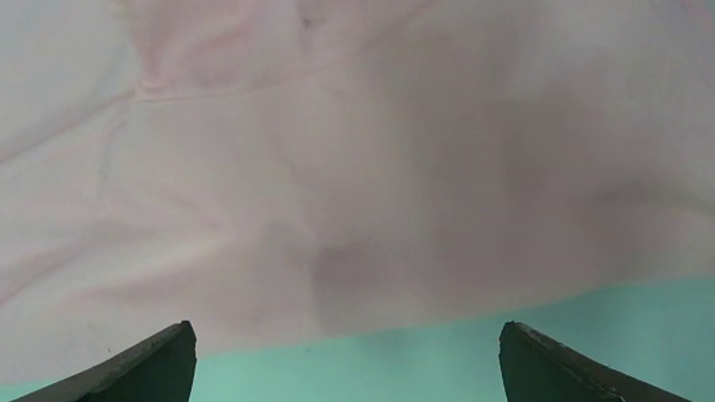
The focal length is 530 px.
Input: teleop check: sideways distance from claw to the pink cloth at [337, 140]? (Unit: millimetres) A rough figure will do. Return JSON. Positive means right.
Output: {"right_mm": -3}
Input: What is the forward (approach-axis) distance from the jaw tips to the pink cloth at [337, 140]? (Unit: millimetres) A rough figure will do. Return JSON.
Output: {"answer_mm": 94}
